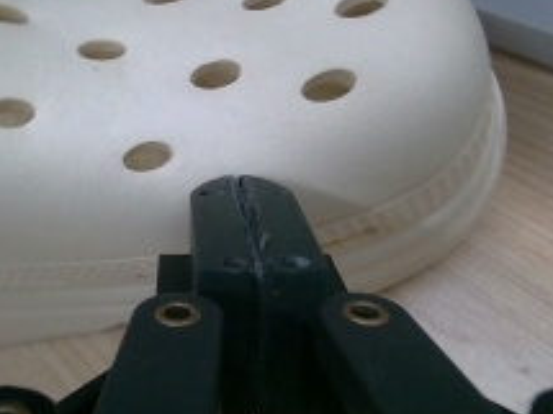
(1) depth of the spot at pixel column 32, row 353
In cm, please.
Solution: The z-distance from the camera to the spot at pixel column 32, row 353 is 15.5 centimeters.
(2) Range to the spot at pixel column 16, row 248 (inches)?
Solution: Relative to the camera, the spot at pixel column 16, row 248 sits at a depth of 4.8 inches.
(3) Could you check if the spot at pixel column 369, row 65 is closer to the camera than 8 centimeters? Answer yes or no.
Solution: No
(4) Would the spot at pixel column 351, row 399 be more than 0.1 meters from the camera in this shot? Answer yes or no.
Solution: No
